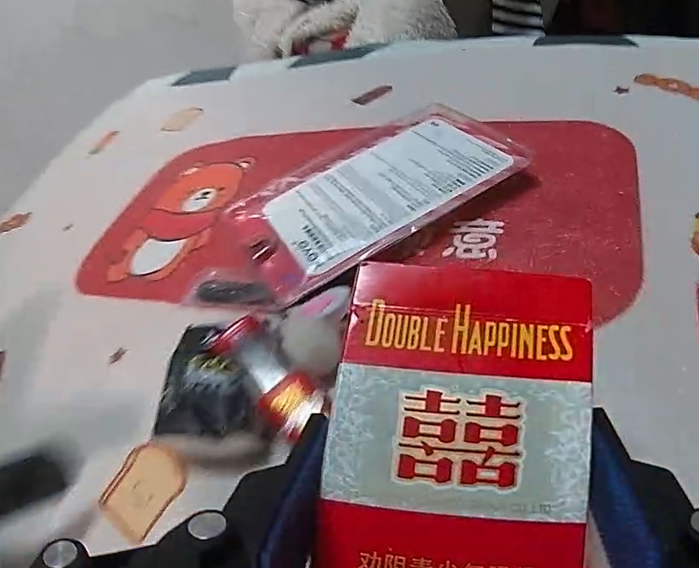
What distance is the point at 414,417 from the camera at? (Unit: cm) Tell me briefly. Depth: 10.2cm.
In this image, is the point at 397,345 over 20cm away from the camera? no
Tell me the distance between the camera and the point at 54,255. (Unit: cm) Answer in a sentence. It's about 40.4cm away.
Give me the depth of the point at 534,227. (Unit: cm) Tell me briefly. 24.8cm, roughly.
